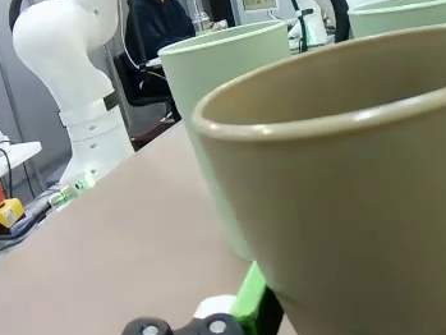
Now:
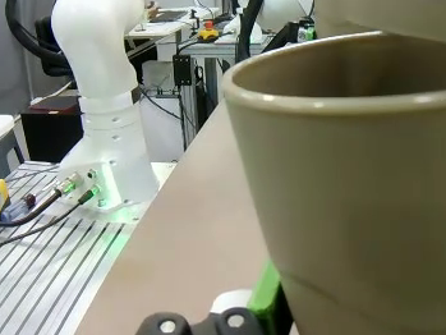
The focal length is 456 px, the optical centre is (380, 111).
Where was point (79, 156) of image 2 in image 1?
[71, 169]
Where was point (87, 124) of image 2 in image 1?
[71, 137]
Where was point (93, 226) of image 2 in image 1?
hidden
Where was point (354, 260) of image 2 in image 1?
moved
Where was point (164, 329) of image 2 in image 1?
on the gripper
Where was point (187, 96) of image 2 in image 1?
hidden
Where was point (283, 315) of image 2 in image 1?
on the gripper
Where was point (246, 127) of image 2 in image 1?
on the gripper
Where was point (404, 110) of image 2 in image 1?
moved
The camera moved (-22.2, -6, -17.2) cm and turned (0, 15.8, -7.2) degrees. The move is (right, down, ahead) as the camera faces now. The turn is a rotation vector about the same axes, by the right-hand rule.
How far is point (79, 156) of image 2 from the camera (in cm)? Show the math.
In image 1: (71, 169)
Lens distortion: too large to triangulate
Depth by eye ≈ 70.9 cm
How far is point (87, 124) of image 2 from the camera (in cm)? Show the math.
In image 1: (71, 137)
Lens distortion: too large to triangulate
Depth by eye ≈ 69.8 cm
